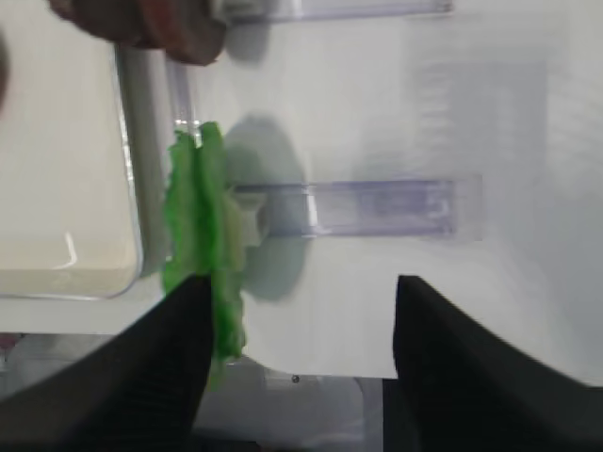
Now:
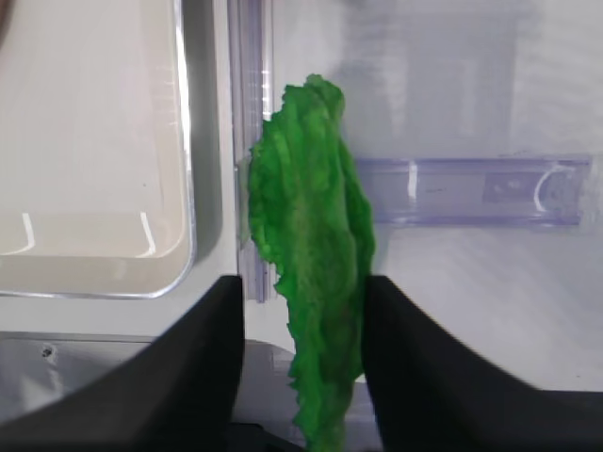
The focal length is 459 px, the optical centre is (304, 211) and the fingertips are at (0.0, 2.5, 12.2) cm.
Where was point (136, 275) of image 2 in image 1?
[79, 283]
